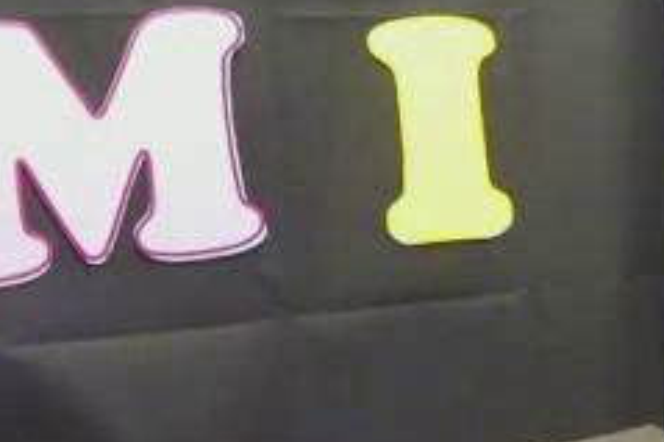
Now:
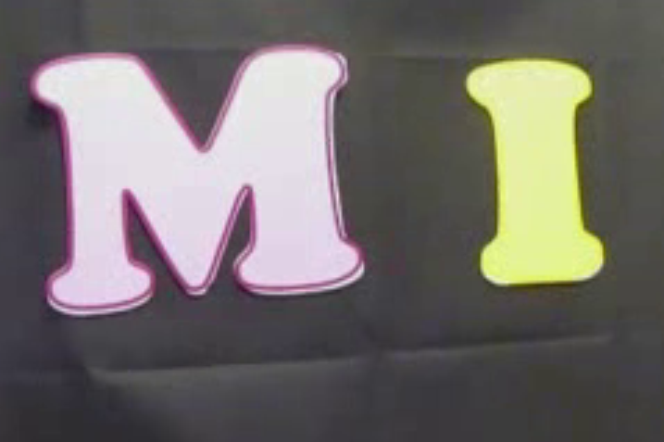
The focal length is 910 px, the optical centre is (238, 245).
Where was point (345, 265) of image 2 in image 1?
[248, 229]
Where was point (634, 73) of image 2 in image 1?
[540, 28]
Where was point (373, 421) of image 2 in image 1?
[283, 388]
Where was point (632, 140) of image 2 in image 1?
[538, 95]
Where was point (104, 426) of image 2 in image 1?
[9, 402]
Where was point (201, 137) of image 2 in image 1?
[95, 103]
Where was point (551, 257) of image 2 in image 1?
[459, 214]
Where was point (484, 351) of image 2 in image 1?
[393, 312]
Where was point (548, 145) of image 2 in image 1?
[453, 102]
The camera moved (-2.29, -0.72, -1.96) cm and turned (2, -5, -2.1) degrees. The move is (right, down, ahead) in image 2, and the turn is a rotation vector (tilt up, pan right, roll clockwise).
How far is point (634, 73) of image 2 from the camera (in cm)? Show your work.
Match in image 1: (540, 28)
Lens distortion: too large to triangulate
Depth ≈ 104.1 cm
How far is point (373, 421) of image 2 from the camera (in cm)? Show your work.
Match in image 1: (283, 388)
Lens distortion: too large to triangulate
Depth ≈ 100.8 cm
